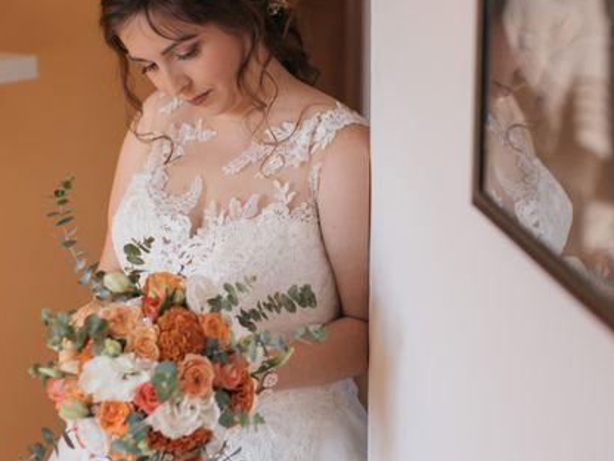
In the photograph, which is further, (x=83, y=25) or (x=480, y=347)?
(x=83, y=25)

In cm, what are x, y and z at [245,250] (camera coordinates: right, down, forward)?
(-10, 3, 179)

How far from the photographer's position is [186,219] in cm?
187

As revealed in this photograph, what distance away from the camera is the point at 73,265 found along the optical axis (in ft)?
9.51

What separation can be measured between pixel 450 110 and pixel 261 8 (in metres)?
0.88

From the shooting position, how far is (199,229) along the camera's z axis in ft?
6.12

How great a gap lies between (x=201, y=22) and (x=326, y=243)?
0.43m

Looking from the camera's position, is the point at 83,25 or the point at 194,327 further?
the point at 83,25

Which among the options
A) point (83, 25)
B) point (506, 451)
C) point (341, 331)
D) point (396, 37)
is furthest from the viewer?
point (83, 25)

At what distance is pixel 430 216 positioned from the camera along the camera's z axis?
1165 mm

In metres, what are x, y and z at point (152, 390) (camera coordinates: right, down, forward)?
(-0.19, 0.20, 1.32)

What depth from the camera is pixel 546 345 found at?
2.65 feet

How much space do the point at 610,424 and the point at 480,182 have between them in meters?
0.30

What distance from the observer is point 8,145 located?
2697 millimetres

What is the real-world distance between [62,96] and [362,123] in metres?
1.26

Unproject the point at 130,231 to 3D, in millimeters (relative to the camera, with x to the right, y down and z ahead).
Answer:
(-323, 1, 1953)

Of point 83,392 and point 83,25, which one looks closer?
point 83,392

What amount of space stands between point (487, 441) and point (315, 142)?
926 mm

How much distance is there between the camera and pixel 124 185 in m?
2.09

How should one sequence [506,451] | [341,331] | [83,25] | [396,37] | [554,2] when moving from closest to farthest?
[554,2], [506,451], [396,37], [341,331], [83,25]

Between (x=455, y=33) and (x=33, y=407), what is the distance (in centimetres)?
218

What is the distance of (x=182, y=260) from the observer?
1838mm

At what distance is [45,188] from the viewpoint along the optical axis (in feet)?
9.21
